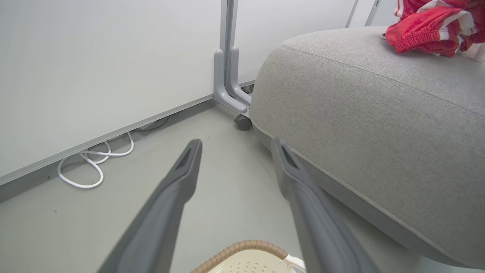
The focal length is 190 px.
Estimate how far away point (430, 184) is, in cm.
27.1
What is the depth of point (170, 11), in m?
0.456
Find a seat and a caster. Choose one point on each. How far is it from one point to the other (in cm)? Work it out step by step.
Seat: pixel (360, 114), depth ≈ 31.5 cm
Caster: pixel (243, 123), depth ≈ 68.2 cm
Offset in the image plane ≈ 19.7 cm
Depth offset = 68.2 - 31.5 = 36.7 cm
Straight-line distance = √(offset in the image plane² + depth offset²) = √(19.7² + 36.7²) = 41.7 cm
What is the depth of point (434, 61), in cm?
30.4
